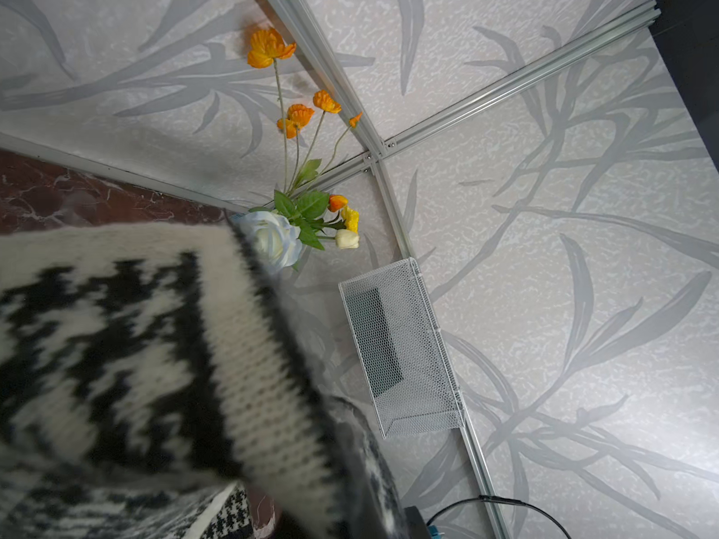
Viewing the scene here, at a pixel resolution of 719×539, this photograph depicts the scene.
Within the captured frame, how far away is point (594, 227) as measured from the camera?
0.684 meters

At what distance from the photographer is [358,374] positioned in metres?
0.823

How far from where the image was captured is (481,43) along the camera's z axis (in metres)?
0.571

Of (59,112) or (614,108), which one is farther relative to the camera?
(614,108)

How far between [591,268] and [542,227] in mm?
123

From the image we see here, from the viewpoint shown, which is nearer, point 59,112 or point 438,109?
point 59,112

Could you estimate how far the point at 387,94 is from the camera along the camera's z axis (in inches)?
23.88

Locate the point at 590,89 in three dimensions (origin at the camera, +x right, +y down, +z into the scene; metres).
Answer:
(0.480, -0.355, 0.684)

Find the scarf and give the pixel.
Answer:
[88,349]

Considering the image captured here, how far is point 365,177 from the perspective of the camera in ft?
2.663

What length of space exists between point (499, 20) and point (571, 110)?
27.9cm

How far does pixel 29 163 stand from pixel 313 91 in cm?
42.3

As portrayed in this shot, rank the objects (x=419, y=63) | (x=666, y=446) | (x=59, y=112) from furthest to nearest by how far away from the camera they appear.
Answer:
(x=666, y=446) → (x=419, y=63) → (x=59, y=112)

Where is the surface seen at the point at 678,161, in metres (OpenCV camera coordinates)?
(0.609, -0.196, 0.644)

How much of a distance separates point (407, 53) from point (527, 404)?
2.351 ft

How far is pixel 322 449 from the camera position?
0.060m

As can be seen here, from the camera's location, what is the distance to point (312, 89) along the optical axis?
51.5 cm

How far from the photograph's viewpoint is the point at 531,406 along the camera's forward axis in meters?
0.713
